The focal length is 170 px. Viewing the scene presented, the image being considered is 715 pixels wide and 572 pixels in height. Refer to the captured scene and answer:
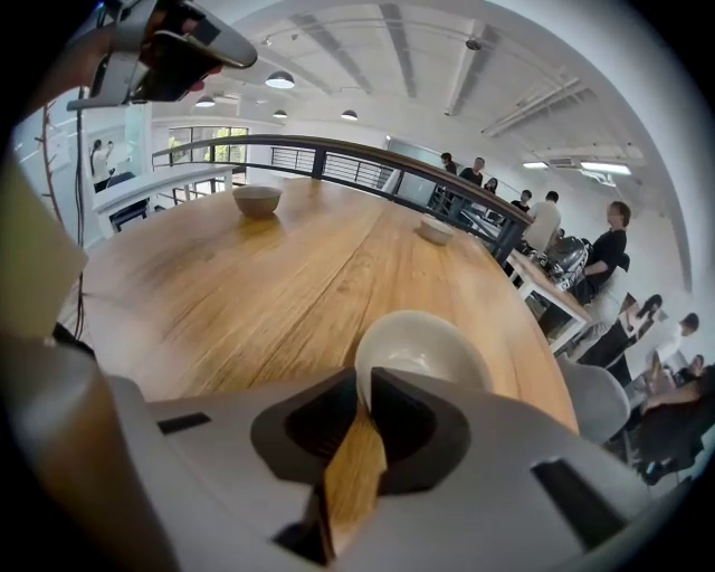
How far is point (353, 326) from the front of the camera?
0.178 m

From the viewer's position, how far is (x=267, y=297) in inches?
6.89

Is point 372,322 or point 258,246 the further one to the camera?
point 258,246

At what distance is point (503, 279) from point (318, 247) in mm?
523

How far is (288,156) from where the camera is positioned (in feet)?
18.956

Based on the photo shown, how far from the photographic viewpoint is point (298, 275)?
0.713ft

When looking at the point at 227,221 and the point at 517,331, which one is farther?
the point at 227,221

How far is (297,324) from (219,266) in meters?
0.149

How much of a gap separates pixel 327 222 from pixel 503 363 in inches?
16.86

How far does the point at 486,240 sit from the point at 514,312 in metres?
0.750

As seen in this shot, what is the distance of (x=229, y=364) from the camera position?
110 mm

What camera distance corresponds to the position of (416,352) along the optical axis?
156mm

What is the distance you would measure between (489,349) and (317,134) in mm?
7940

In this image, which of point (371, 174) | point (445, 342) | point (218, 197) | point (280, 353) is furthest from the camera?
point (371, 174)

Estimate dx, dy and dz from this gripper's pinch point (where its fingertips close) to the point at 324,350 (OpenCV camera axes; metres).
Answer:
(-0.030, 0.010, 0.042)

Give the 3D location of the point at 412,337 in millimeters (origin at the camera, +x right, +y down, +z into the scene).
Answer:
(48, 54, 159)

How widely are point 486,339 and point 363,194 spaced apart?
755mm

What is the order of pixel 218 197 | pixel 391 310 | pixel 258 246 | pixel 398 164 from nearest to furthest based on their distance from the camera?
pixel 391 310, pixel 258 246, pixel 218 197, pixel 398 164

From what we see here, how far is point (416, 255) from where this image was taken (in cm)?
36.4

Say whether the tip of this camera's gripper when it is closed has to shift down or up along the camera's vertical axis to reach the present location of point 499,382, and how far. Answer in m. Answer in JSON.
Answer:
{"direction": "down", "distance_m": 0.071}

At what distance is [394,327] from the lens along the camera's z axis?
0.509 feet

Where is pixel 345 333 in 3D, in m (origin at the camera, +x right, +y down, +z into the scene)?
(-0.020, 0.052, 0.169)

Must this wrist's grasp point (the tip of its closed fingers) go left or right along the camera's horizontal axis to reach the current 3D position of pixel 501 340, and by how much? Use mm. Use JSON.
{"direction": "right", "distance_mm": 226}

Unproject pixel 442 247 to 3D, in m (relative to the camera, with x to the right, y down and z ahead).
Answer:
(0.231, -0.106, 0.463)

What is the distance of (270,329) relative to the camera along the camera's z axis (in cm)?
14.9

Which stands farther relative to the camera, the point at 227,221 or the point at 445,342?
the point at 227,221

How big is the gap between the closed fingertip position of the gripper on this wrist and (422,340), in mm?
86
